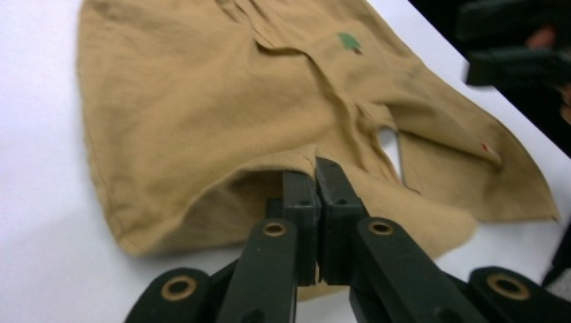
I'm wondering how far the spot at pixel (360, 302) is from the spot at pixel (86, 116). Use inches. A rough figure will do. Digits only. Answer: 7
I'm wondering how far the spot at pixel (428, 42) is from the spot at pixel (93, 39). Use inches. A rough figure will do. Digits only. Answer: 15
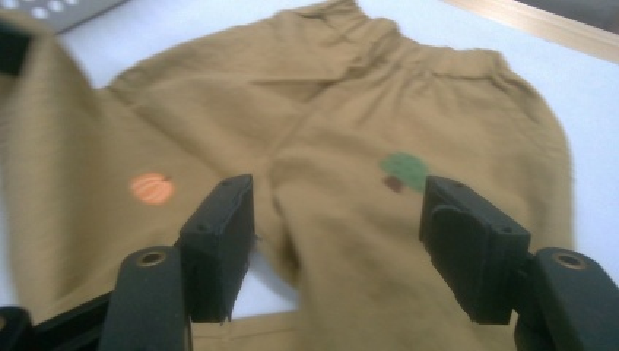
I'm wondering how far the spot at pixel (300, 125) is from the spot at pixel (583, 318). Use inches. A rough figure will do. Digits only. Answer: 8
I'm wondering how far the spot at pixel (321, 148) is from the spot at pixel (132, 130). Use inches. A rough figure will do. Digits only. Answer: 6
